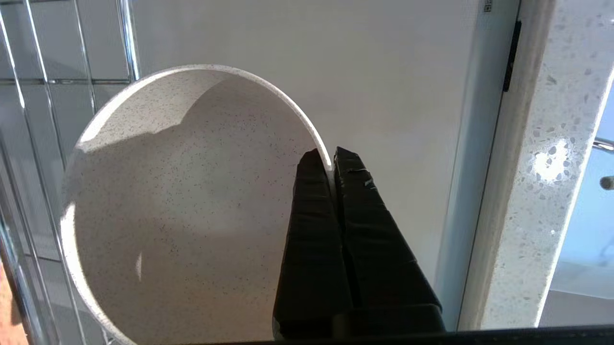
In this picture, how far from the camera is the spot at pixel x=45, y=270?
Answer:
It's 407 millimeters away.
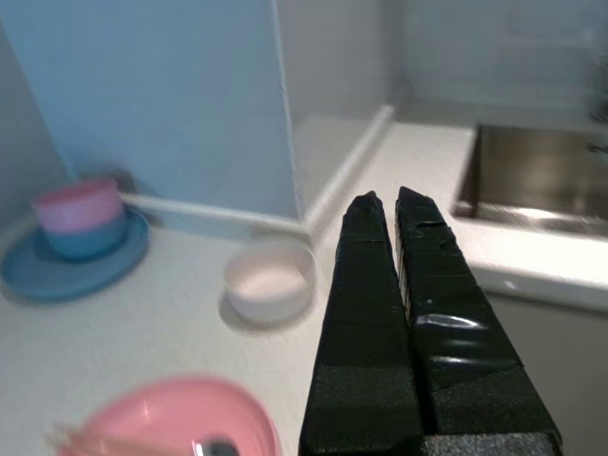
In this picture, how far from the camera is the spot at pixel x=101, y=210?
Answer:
It's 718 millimeters away.
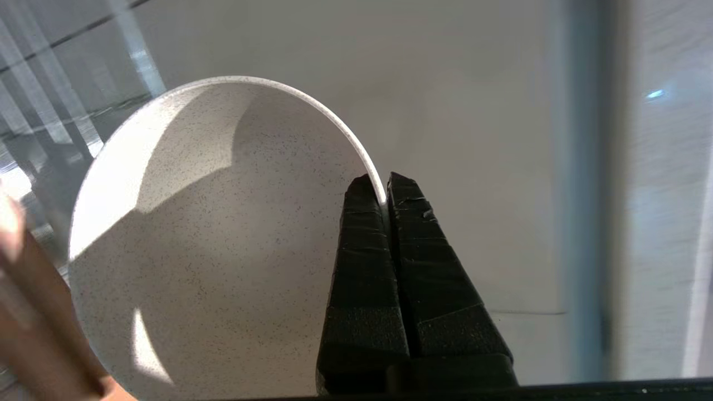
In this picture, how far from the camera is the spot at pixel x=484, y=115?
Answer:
It's 223 millimeters away.
